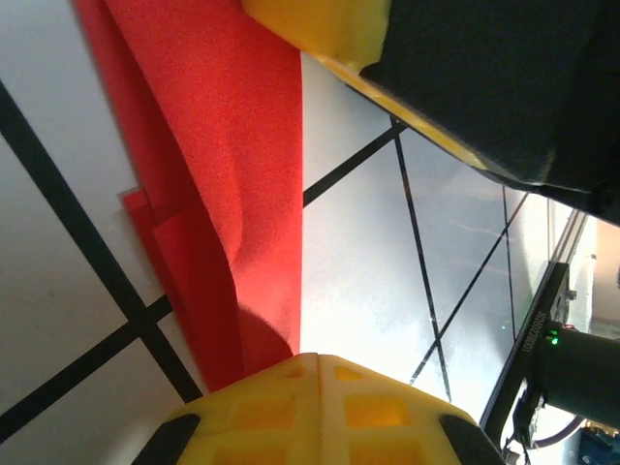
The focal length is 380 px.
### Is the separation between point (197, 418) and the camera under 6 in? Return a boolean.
true

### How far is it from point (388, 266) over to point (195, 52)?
3.8 in

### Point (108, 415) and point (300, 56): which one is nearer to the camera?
point (108, 415)

